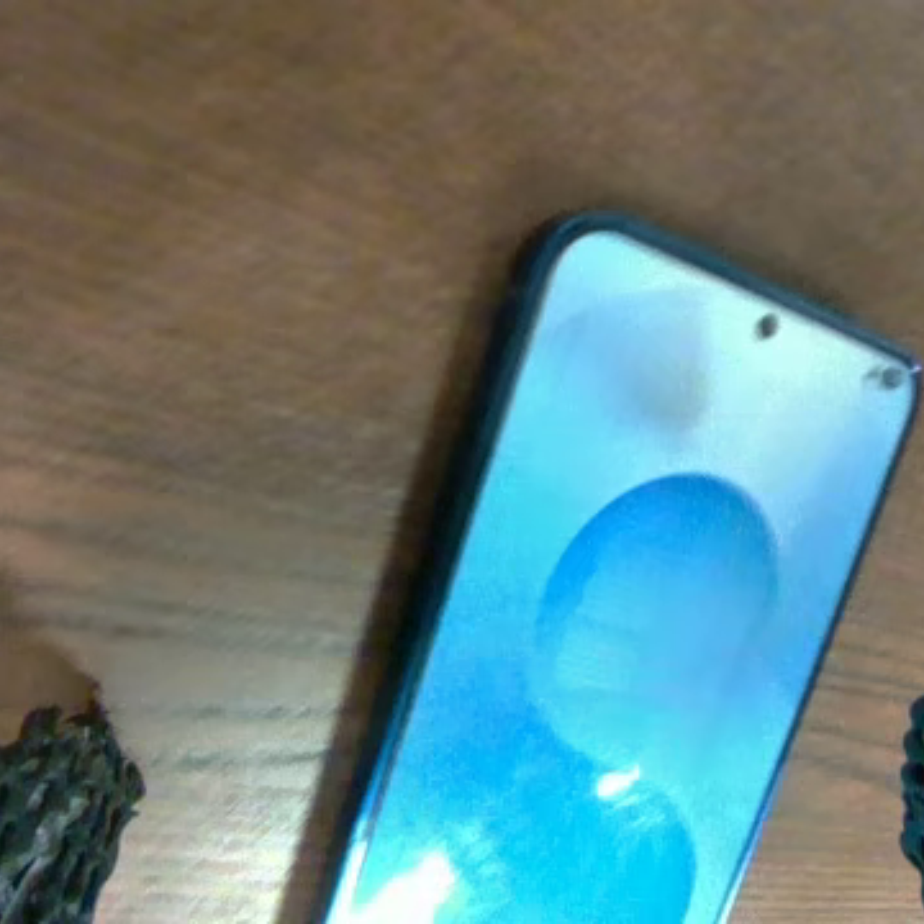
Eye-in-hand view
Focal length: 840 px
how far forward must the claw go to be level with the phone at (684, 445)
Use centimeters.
~3.0cm
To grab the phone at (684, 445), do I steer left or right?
Right
